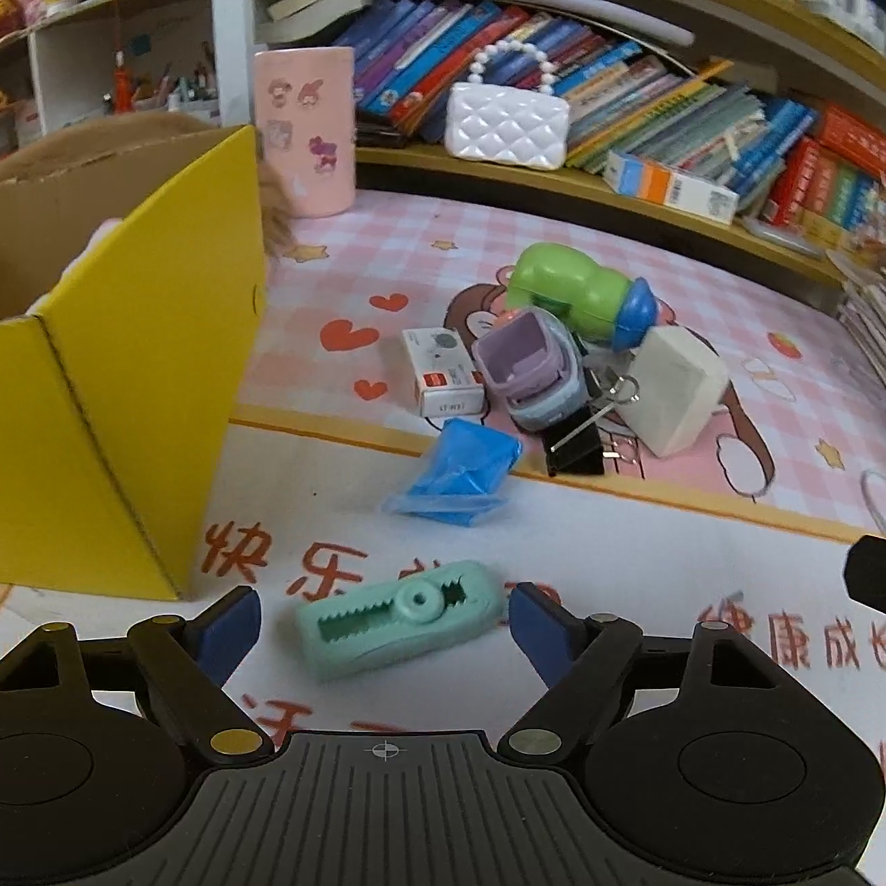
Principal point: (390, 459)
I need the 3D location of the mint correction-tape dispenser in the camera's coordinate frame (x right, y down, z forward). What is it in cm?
[0.4, 4.6, 15.4]
